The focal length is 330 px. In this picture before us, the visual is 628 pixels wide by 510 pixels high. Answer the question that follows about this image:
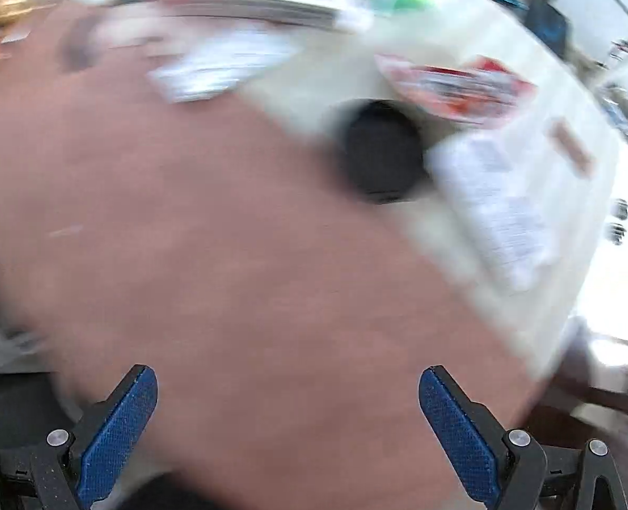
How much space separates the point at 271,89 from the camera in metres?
0.256

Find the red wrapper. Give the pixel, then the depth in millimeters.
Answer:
[458, 87], 261 millimeters

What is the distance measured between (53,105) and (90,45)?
8.7 cm

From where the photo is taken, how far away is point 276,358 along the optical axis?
230 millimetres

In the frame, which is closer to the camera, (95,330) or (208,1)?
(95,330)

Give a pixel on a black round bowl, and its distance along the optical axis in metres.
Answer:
[382, 150], 0.248 metres

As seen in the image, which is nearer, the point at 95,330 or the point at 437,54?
the point at 95,330

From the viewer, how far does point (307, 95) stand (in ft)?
0.846

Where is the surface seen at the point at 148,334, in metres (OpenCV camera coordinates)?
(-0.129, 0.062, 0.224)

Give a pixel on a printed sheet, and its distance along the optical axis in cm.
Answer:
(494, 203), 24.9 cm

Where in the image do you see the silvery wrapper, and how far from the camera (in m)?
(221, 62), 0.256 m

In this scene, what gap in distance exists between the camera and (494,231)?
0.810 feet

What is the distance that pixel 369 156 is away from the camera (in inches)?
9.70

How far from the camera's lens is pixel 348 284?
24.1 cm

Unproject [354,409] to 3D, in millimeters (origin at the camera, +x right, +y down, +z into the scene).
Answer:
(33, 119, 230)

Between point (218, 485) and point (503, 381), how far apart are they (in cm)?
26.7

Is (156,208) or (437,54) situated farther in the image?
(437,54)

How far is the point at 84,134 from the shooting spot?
24.0 centimetres

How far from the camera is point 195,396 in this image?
221 millimetres

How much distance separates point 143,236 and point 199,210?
5.1 cm

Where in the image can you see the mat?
(211, 245)

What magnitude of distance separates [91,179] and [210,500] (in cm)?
30.7
